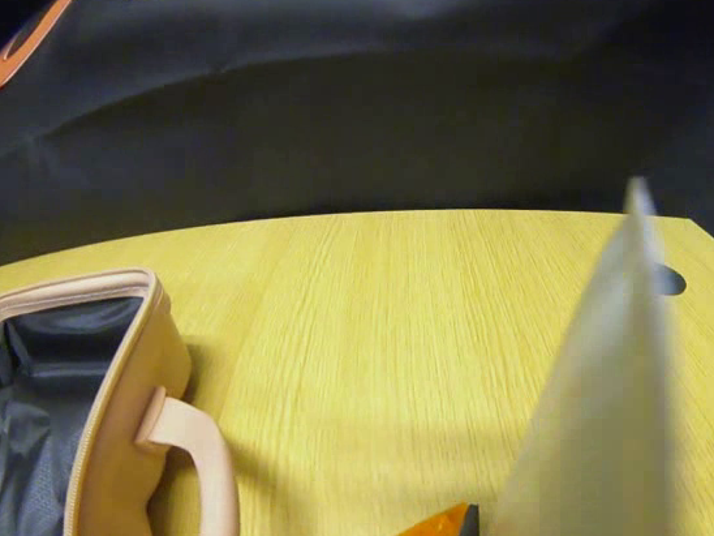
I want to know how far the spot at (340, 437) is from the wooden table at (382, 351). Give it in cm. A rough figure will do. Say it as you would aloud.
seven centimetres
I want to know how far the spot at (345, 194) is from the spot at (336, 123). Give it in cm. A rough figure will do. Say it as you would aloud.
eight centimetres
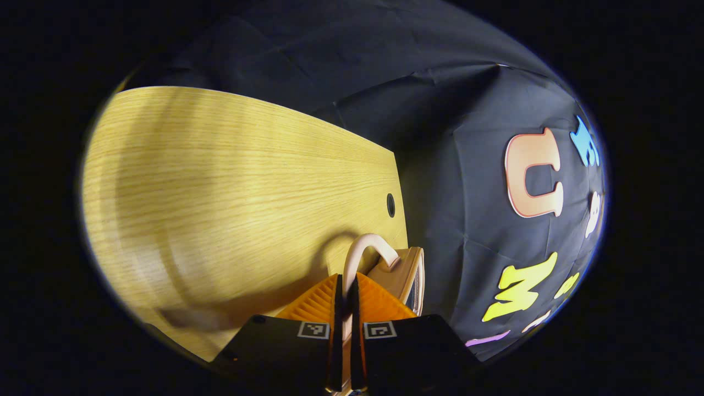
I want to know how far the spot at (403, 92) is from the suitcase handle at (369, 239). Give it in cm. A rough figure will do. Say it as you would aloud.
forty-seven centimetres
I want to know how far the spot at (229, 163) is from the spot at (443, 252). Give it in cm. A rough figure will do. Say it as you would aloud.
fifty-four centimetres
